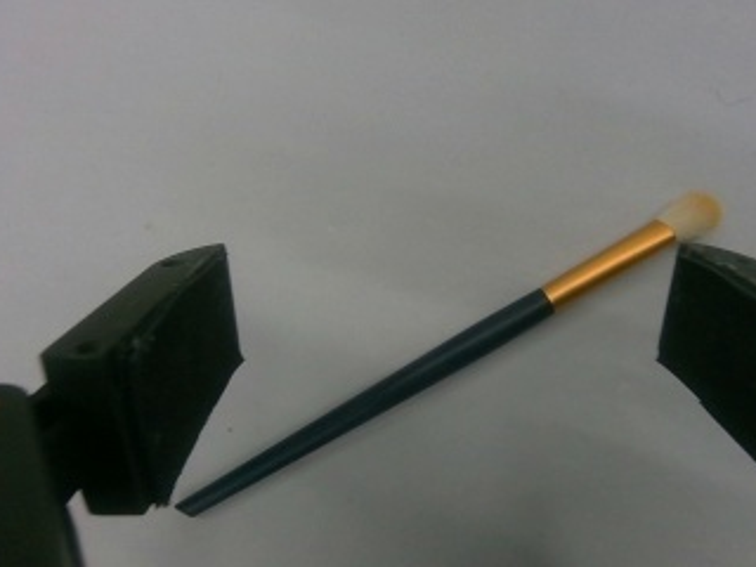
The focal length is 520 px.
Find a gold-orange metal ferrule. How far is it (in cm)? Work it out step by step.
Location: (650, 239)
Edges: (548, 299), (670, 226)
Apparent size = √((670 − 548)² + (299 − 226)²) = 142 px
Actual size ≈ 3.5 cm
Depth = focal length × actual size ÷ apparent size = 520 × 3.5 ÷ 142 = 12.8 cm
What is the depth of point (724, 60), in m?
0.134
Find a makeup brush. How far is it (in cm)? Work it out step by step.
Location: (686, 218)
Edges: (178, 509), (717, 200)
Apparent size = √((717 − 178)² + (509 − 200)²) = 621 px
Actual size ≈ 16.0 cm
Depth = focal length × actual size ÷ apparent size = 520 × 16.0 ÷ 621 = 13.4 cm
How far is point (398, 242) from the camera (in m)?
0.136
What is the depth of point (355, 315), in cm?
13.5
